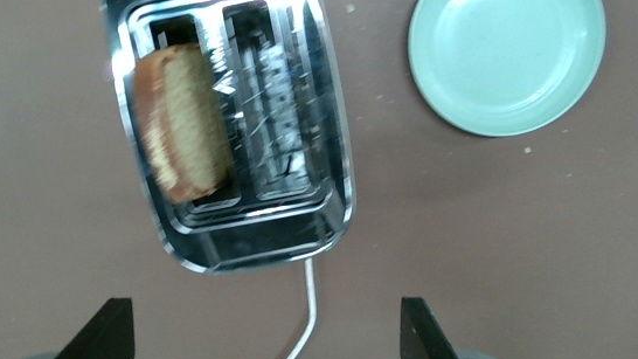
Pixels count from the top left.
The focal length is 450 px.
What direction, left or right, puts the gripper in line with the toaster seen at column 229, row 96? Left
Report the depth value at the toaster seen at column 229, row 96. Roughly 32.0 centimetres
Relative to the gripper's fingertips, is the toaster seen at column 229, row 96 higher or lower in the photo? Higher
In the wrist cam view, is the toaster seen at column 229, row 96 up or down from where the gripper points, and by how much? Up: 7.6 centimetres
